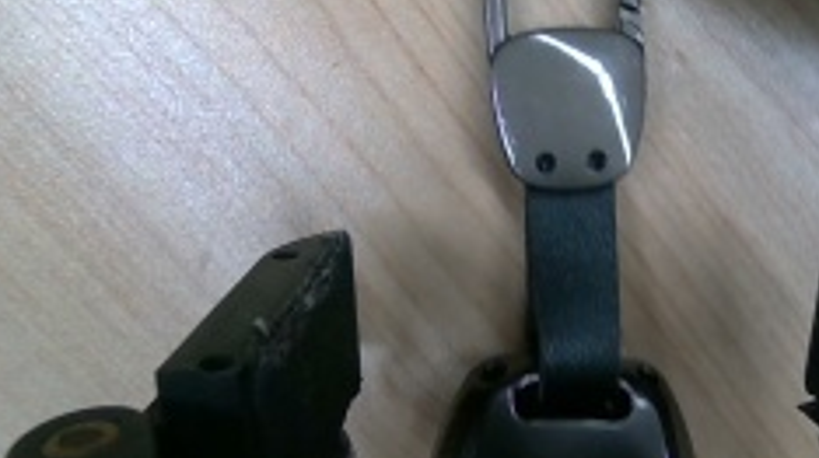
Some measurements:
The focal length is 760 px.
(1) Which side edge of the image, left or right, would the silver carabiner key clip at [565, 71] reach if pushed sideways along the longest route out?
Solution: left
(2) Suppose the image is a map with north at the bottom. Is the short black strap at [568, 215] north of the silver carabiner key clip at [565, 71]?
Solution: yes
